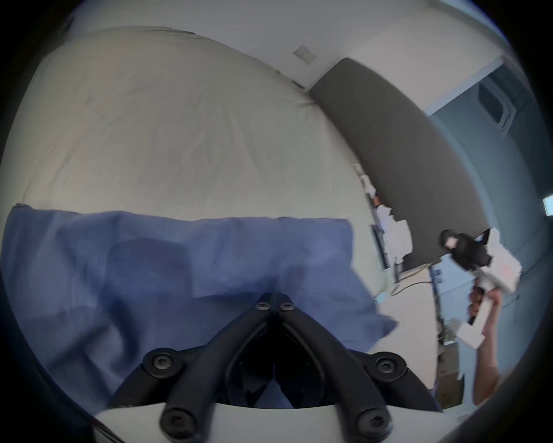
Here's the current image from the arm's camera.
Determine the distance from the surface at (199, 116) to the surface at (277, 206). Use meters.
0.201 m

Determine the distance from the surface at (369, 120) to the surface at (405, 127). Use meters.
0.226 m

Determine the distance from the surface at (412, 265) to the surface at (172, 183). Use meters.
0.877 m

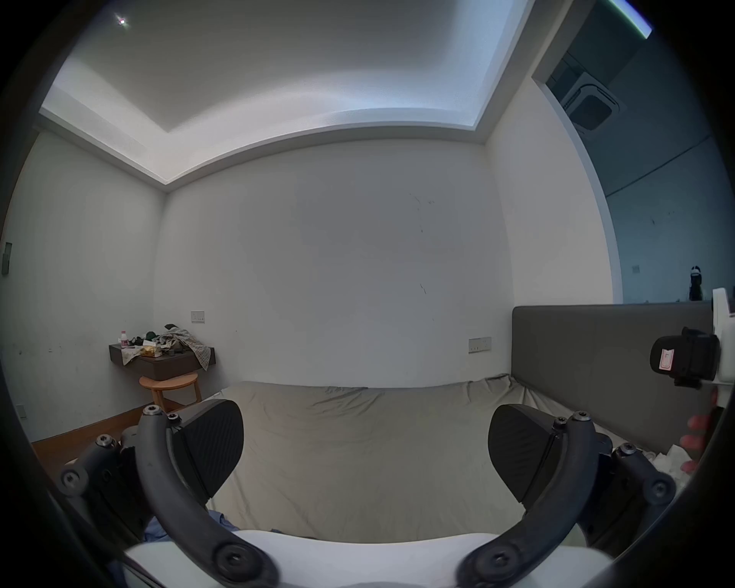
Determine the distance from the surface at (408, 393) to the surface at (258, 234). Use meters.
1.537 m

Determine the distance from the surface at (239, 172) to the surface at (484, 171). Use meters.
2.091 m

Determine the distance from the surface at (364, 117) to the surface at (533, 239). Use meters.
1.543 m

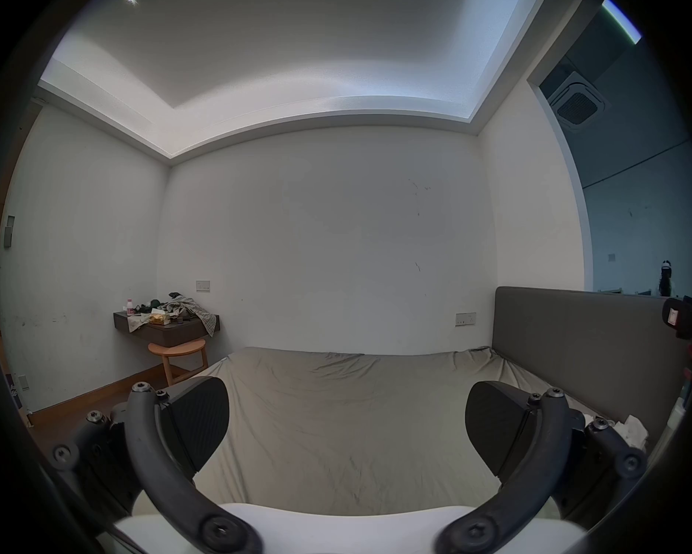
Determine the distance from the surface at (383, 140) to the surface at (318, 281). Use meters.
1.266 m

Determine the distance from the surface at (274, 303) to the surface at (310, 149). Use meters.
1.303 m

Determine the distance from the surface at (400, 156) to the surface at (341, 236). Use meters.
0.822 m

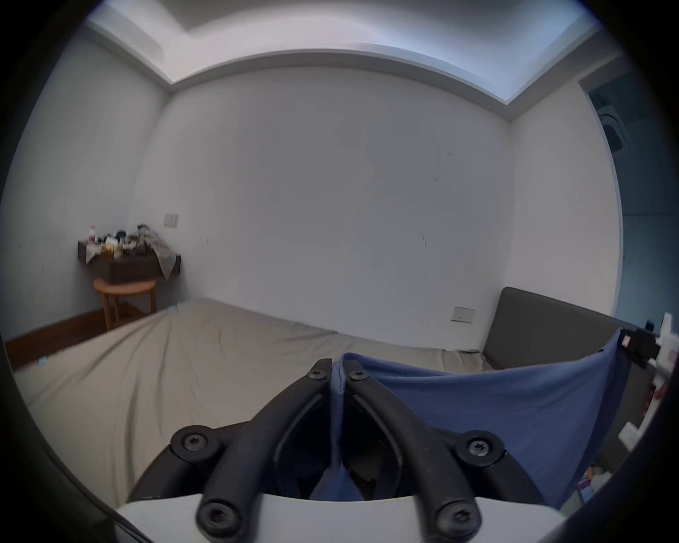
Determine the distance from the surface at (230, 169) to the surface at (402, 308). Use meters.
1.455 m

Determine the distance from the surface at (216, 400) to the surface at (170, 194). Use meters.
1.603 m

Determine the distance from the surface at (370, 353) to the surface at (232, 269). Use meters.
0.994 m

